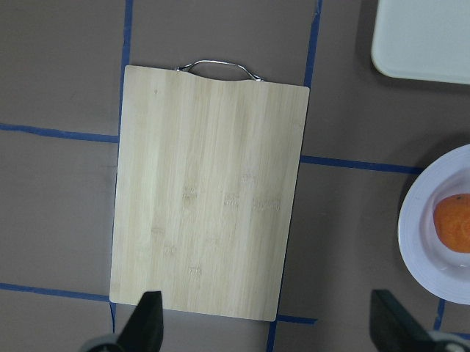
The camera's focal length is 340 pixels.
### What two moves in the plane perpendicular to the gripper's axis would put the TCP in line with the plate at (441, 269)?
Shift 26.6 centimetres right and 10.3 centimetres down.

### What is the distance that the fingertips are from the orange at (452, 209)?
Approximately 37.5 centimetres.

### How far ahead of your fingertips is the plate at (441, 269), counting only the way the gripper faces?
29.8 centimetres from the fingertips.

